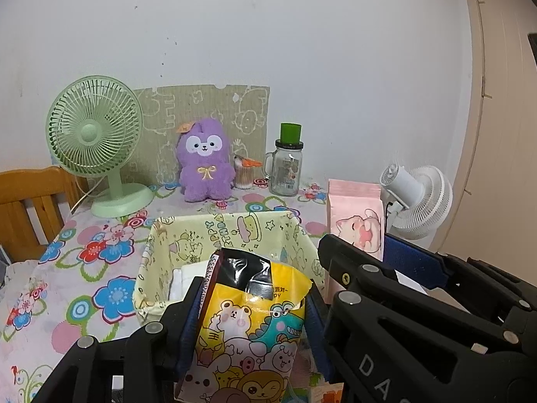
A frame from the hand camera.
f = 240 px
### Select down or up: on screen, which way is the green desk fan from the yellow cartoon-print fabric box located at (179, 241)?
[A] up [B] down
A

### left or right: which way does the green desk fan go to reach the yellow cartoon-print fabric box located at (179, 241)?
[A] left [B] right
B

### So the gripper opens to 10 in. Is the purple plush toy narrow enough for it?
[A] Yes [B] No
A

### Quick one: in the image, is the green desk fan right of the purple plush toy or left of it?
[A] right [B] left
B

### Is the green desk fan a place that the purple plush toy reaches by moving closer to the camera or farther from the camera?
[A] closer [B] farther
A

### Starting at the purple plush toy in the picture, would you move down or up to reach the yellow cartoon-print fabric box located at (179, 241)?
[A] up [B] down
B

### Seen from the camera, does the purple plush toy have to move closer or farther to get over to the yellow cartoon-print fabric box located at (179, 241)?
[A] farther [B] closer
B

